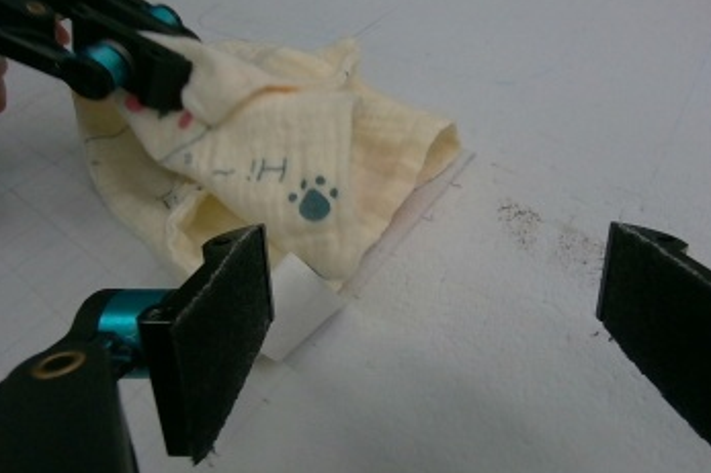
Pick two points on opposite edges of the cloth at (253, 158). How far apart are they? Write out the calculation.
Actual span ≈ 17.4 cm
Edge pixels: (87, 153), (447, 165)
Span in the image = √((447 - 87)² + (165 - 153)²) = 360 px
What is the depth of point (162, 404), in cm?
6.4
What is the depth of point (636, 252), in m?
0.085
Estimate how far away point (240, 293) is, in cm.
8.4
